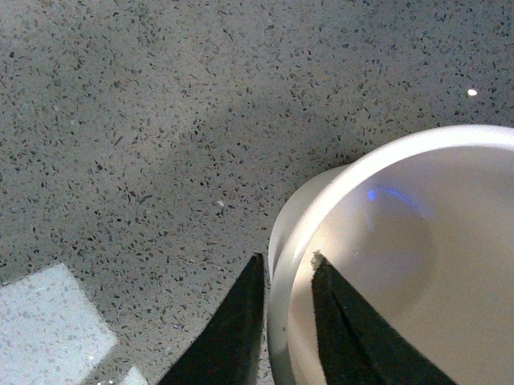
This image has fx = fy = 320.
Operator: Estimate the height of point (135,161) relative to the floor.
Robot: It's 0.0 cm up.
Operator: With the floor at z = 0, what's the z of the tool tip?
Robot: I'd estimate 5.2 cm.
